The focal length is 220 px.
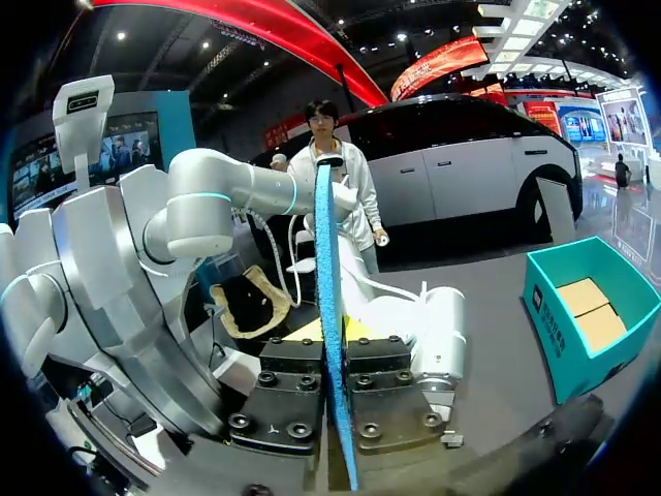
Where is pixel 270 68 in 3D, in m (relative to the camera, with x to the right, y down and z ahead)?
(-1.652, -4.288, 4.151)

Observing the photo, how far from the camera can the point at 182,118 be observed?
5.863 ft

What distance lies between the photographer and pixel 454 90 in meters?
3.556

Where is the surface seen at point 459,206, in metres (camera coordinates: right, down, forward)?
(1.376, -0.354, 2.146)

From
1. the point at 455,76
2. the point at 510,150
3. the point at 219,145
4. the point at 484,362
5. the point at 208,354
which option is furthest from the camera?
the point at 219,145

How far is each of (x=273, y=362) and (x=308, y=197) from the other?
18.11 inches

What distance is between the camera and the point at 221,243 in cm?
31.7

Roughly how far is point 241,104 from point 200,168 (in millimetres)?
6231

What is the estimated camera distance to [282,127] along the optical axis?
4.696 m

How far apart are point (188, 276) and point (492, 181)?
2.635 meters

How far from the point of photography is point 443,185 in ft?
7.051

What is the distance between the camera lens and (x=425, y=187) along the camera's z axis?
2.248 metres

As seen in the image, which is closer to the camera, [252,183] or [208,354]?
[252,183]

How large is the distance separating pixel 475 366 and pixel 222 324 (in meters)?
1.207

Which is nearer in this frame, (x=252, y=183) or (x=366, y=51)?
(x=252, y=183)

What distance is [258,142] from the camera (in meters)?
4.956

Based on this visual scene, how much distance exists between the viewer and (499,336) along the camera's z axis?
0.372 meters

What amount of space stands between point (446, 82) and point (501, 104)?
289.7 centimetres

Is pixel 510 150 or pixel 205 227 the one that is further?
pixel 510 150

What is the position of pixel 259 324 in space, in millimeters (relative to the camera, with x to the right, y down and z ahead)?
(-624, 719, 1636)

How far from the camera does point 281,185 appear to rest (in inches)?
17.49

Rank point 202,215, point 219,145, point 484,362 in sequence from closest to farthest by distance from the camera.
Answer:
point 202,215 → point 484,362 → point 219,145

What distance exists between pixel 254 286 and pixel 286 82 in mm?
5097
